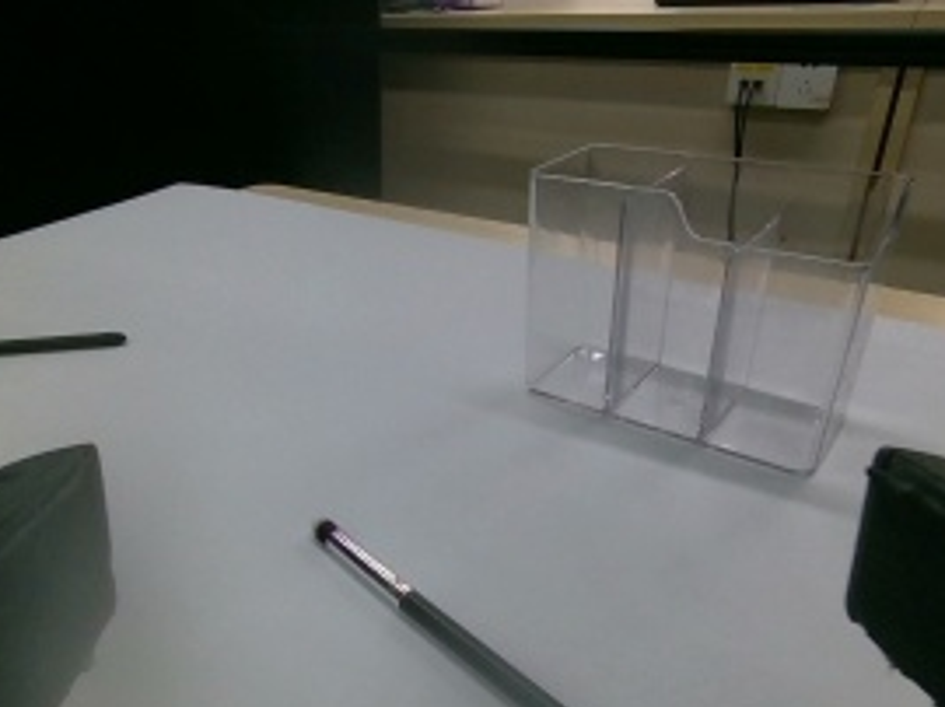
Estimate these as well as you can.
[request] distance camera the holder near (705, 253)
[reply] 27.2 centimetres
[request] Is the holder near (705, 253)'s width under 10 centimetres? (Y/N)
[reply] N
